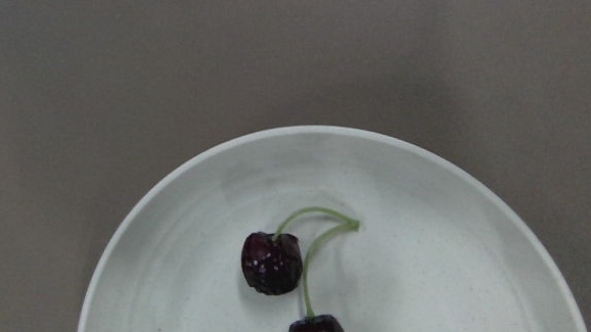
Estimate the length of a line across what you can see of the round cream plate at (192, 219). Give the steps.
Physical size ≈ 16.2 cm
Edge pixels: (111, 238), (536, 238)
Size in pixels = 536 - 111 = 425 px
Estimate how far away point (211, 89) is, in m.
0.222
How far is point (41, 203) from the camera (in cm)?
23.1
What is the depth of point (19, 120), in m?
0.236
